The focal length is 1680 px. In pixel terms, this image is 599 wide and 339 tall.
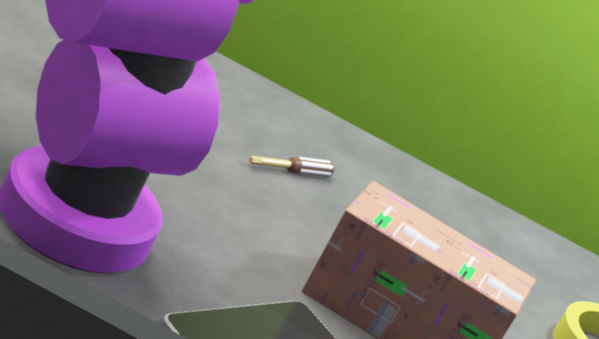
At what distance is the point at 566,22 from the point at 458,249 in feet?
1.76

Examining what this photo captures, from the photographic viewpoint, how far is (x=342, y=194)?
1.54m

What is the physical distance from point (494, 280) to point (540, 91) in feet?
1.82

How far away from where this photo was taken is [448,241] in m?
1.36

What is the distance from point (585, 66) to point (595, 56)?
1.4cm

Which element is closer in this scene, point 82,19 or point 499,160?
point 82,19

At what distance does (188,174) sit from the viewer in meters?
1.44

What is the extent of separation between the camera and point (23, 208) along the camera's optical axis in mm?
1238

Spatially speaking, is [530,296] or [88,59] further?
[530,296]

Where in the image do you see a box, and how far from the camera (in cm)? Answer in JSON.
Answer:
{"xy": [413, 275], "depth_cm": 132.4}

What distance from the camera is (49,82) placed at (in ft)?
4.07

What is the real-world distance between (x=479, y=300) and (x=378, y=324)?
88mm

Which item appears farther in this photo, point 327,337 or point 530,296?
point 530,296

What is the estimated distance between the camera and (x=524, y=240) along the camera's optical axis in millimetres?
1627

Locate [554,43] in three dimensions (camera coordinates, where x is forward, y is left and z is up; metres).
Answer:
(1.826, -0.278, 0.137)

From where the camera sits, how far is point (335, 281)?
4.425 ft

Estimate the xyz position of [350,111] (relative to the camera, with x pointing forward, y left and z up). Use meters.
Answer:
(1.910, -0.058, 0.066)

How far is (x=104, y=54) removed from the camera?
3.923 ft
